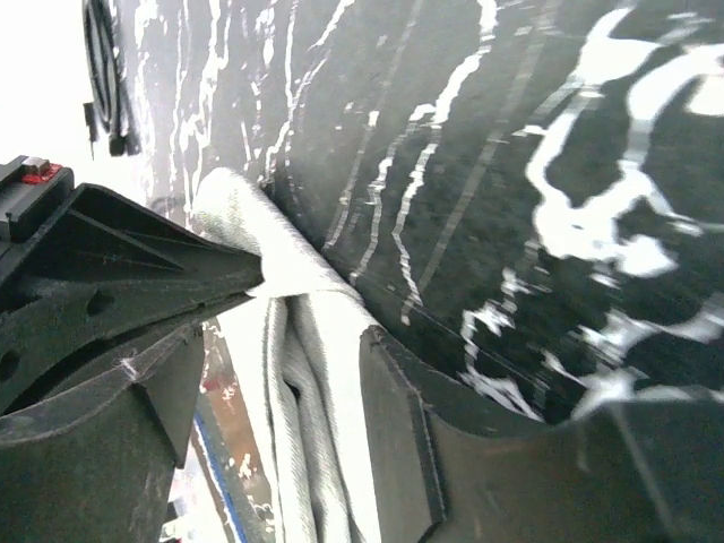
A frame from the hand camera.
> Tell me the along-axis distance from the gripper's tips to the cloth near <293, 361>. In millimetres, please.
12
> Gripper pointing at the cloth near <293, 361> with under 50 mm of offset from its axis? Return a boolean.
true
